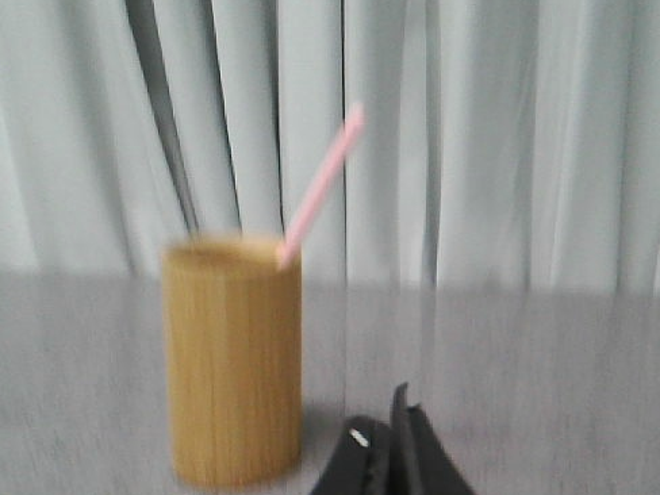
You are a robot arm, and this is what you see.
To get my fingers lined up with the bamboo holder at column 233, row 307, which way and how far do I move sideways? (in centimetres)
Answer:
left by 8 centimetres
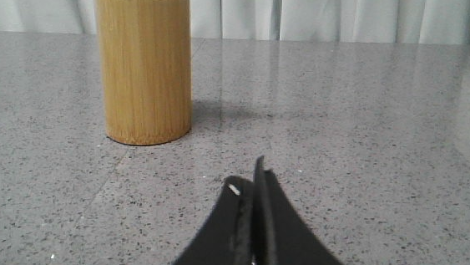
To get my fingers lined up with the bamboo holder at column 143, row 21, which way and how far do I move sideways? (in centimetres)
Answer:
left by 8 centimetres
